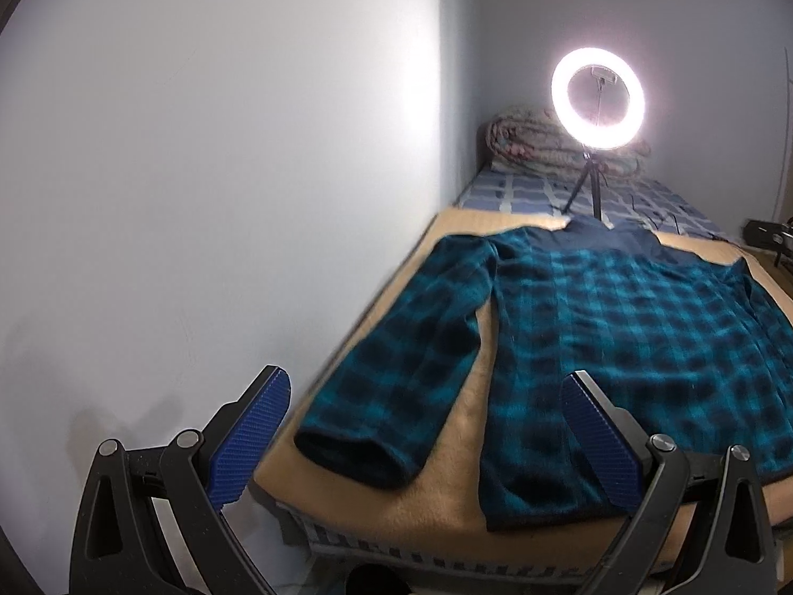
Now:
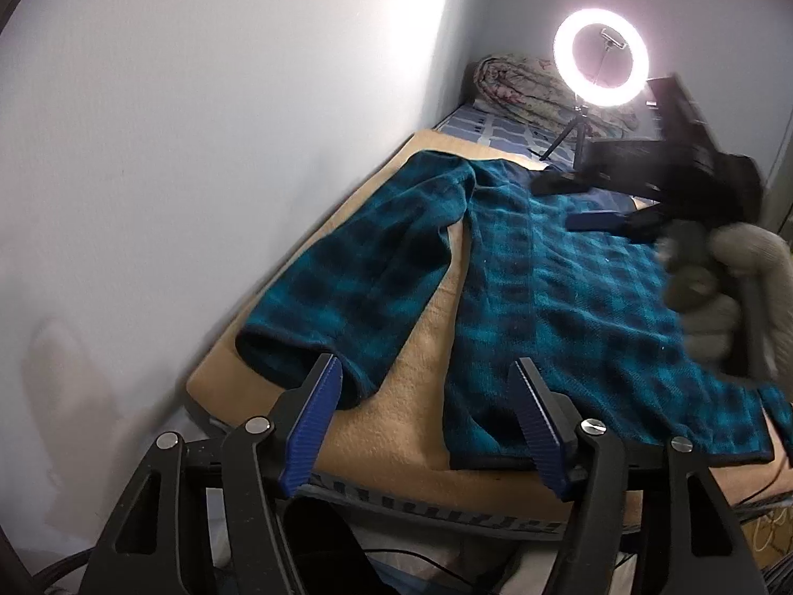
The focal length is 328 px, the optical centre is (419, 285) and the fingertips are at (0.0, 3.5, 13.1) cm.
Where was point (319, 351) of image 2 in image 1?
[366, 444]
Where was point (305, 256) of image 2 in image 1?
[349, 357]
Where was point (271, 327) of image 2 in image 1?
[323, 427]
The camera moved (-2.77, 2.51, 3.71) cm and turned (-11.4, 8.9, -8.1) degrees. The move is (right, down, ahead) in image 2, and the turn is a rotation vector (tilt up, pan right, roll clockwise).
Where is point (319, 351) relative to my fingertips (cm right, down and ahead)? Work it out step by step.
In image 1: (366, 444)
Lens distortion: too large to triangulate
Depth ≈ 23.2 cm
Right of the camera ≈ -7.5 cm
Down from the camera ≈ 4.9 cm
From the fingertips = (right, down, depth) - fingertips = (-7.5, 4.9, 23.2) - (0.0, 3.5, 13.1) = (-7.5, 1.4, 10.1) cm
Between the fingers? no
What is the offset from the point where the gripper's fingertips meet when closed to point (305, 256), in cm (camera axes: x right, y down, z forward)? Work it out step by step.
In image 1: (349, 357)
Lens distortion: too large to triangulate
Depth ≈ 31.4 cm
Right of the camera ≈ -11.4 cm
Down from the camera ≈ -2.9 cm
From the fingertips = (right, down, depth) - fingertips = (-11.4, -2.9, 31.4) - (0.0, 3.5, 13.1) = (-11.4, -6.4, 18.3) cm
Between the fingers? no
